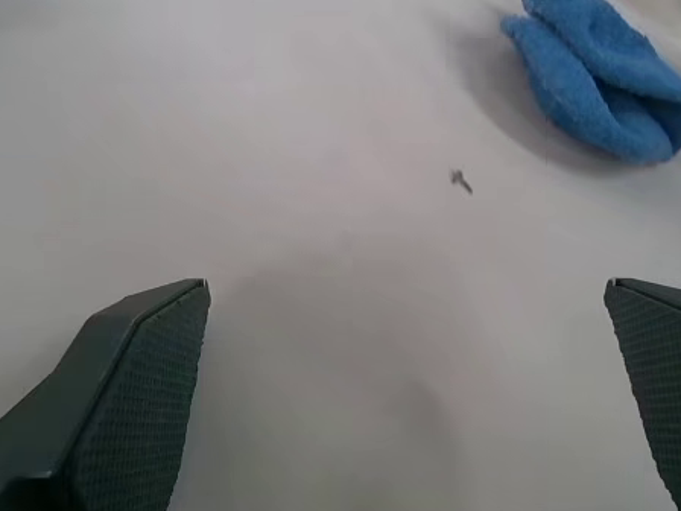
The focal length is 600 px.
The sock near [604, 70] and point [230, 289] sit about 17 centimetres from each other.
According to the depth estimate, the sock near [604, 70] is 21 centimetres from the camera.
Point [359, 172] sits 16 centimetres from the camera.
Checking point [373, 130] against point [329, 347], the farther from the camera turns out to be point [373, 130].
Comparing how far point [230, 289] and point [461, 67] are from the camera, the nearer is point [230, 289].
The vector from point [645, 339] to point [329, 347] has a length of 6 centimetres.
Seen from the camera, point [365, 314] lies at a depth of 13 centimetres.
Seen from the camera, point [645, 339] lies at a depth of 9 centimetres.
